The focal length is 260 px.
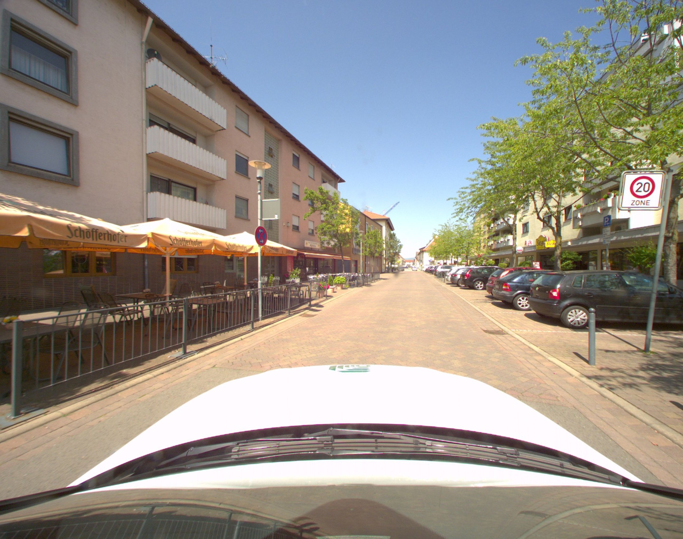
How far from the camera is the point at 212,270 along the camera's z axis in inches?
576

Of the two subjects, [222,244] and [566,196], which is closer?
[222,244]

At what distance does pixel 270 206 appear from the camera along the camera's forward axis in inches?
298

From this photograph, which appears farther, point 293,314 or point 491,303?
point 491,303

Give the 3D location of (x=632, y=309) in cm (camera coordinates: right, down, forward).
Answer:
(702, 101, 628)

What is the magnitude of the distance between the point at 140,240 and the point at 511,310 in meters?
10.6

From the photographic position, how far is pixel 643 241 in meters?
10.7

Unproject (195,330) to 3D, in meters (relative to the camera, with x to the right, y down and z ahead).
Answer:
(-3.71, 1.52, 6.31)

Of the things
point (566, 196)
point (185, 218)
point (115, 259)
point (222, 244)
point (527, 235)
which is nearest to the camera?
point (222, 244)

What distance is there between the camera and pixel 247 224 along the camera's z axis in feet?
56.5

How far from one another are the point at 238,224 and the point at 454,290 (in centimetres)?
1426

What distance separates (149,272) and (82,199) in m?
3.47

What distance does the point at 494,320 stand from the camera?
24.8ft

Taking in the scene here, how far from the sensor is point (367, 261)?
4456 centimetres

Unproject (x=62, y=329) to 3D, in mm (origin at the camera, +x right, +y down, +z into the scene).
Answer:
(-3906, 833, 3514)

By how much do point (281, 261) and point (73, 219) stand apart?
1719cm

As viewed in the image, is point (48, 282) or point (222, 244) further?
point (48, 282)

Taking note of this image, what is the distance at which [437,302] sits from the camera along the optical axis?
1119 centimetres

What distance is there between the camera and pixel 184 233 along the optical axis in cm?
566

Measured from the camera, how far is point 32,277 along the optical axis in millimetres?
8135

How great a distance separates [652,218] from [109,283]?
87.8 ft

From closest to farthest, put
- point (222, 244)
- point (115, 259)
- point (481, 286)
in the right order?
1. point (222, 244)
2. point (115, 259)
3. point (481, 286)

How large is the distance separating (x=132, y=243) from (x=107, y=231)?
1.33 ft
